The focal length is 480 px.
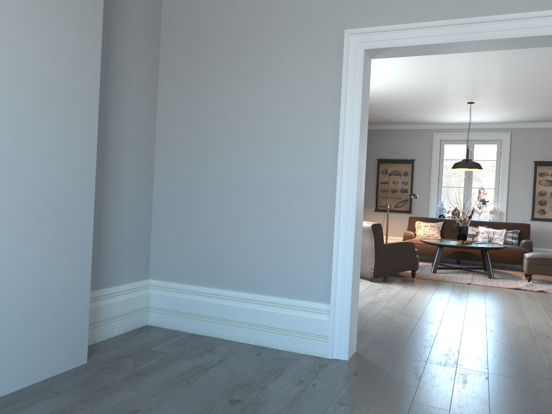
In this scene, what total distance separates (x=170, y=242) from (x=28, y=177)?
4.76 feet

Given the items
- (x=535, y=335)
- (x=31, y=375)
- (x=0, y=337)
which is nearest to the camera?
(x=0, y=337)

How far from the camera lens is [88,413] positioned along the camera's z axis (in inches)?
88.5

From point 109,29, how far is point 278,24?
118cm

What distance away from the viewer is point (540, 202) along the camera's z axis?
9.07 metres

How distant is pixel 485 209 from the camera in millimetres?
9523

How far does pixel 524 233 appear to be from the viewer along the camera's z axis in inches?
340

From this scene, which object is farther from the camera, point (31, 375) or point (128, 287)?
point (128, 287)

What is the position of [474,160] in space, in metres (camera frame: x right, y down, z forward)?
(3.99, -0.87, 9.61)

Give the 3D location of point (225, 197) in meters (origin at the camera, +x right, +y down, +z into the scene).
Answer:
(-0.38, -0.05, 3.58)

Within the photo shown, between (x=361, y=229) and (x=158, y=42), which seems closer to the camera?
(x=361, y=229)

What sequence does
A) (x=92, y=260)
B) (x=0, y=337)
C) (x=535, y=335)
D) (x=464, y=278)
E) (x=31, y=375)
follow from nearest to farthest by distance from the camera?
(x=0, y=337) < (x=31, y=375) < (x=92, y=260) < (x=535, y=335) < (x=464, y=278)

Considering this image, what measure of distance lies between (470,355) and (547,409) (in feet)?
2.85

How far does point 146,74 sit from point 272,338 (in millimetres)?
2204

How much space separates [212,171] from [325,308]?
132 centimetres

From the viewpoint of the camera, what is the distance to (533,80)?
6144 millimetres

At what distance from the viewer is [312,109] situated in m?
3.31

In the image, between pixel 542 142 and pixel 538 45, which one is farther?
pixel 542 142

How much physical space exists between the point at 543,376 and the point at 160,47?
3.61 m

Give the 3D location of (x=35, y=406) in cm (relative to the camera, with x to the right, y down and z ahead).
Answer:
(-115, 97, 230)

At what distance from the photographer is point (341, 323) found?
3196 mm

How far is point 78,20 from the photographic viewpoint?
2.71 metres

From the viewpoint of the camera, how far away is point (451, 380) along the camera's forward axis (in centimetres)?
291
